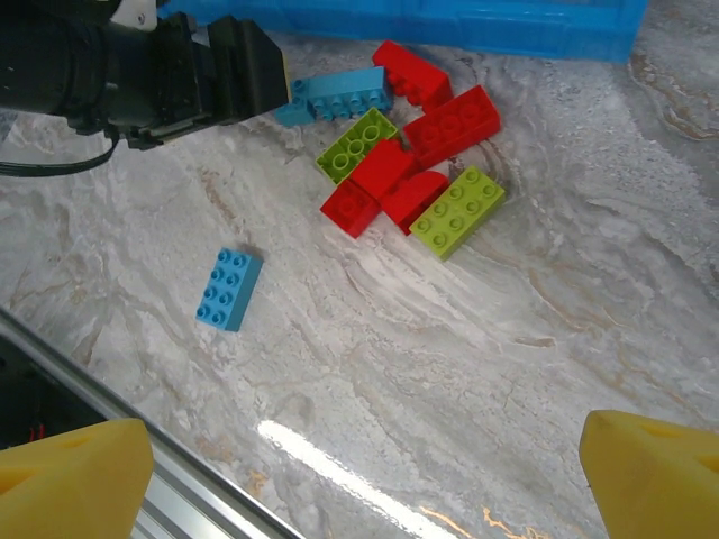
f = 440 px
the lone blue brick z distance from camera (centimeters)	35.5
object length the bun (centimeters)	Bun not visible
